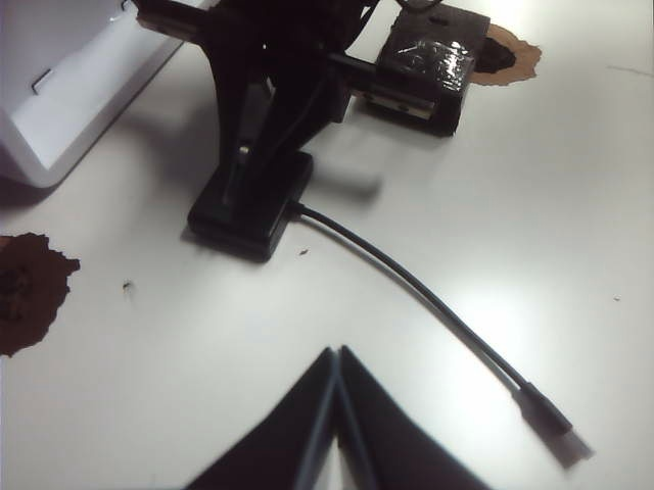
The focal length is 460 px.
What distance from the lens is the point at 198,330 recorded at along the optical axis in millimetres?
245

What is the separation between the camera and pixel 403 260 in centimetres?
27.0

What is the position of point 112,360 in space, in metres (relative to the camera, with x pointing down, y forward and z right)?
(0.058, 0.236, -0.113)

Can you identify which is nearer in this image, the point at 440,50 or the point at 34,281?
the point at 34,281

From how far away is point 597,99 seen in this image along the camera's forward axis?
0.348 metres

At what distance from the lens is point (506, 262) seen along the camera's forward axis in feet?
0.896

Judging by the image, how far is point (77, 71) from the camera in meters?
0.313

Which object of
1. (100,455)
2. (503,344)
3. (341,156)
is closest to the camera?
(100,455)

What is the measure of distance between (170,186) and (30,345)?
0.376 feet

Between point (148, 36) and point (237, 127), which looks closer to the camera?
point (237, 127)

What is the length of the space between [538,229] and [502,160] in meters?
0.055

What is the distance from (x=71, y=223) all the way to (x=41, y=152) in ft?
0.154

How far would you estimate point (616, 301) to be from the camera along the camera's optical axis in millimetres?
262

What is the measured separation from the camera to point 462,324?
247 mm

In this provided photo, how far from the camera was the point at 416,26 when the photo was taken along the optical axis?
338 millimetres

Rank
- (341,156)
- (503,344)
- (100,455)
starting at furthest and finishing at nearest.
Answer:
(341,156) → (503,344) → (100,455)

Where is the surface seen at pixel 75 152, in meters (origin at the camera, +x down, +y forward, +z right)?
(-0.058, 0.286, -0.160)

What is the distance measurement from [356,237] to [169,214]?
0.113m

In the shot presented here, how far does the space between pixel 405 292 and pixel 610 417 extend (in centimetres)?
11.7

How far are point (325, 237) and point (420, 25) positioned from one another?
182 millimetres

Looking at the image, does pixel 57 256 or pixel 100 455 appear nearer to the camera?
pixel 100 455

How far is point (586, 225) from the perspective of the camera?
0.948 ft

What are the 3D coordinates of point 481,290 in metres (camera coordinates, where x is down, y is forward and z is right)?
(0.025, 0.263, 0.083)
